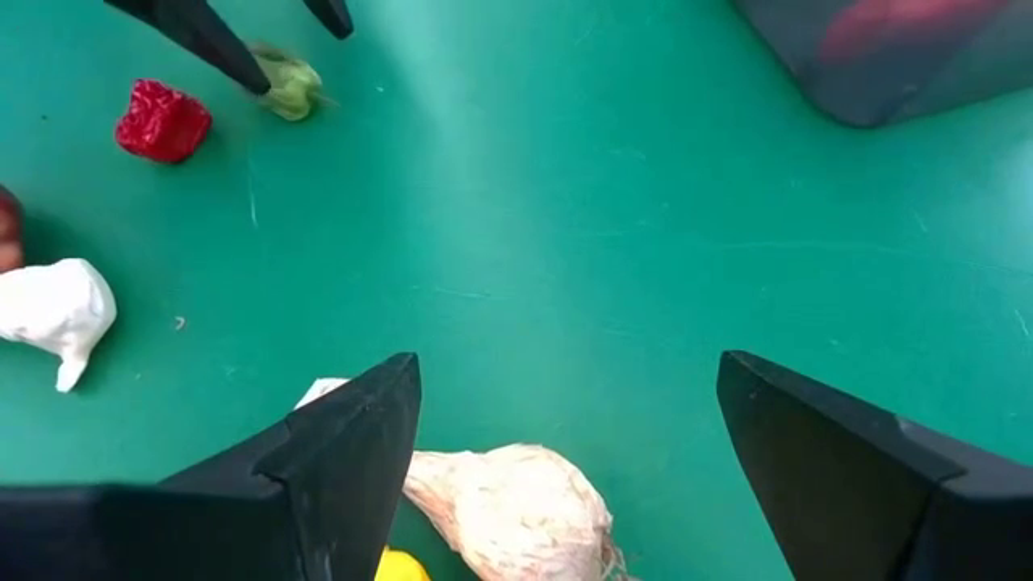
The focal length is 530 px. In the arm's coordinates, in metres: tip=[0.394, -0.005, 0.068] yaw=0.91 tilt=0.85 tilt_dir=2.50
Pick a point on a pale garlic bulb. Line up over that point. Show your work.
Pale garlic bulb: at (517, 504)
Where the gripper would land: (550, 456)
Offset right in the image ≈ -0.011 m
Offset up in the image ≈ -0.020 m
Image right, in the arm's axes = (cos(yaw), sin(yaw)) = (cos(0.91), sin(0.91)) = (0.614, 0.790)
Image up, in the arm's axes = (-sin(yaw), cos(yaw)) = (-0.790, 0.614)
Move = offset right × image right + offset up × image up = -0.011 × (0.614, 0.790) + (-0.020) × (-0.790, 0.614) = (0.009, -0.021) m
Goal = tip + move = (0.394, -0.005) + (0.009, -0.021) = (0.403, -0.026) m
Distance to move = √(0.009² + (-0.021)²) = 0.023 m
Lined up already (within 0.02 m)? 0.023 ≥ 0.02, so no
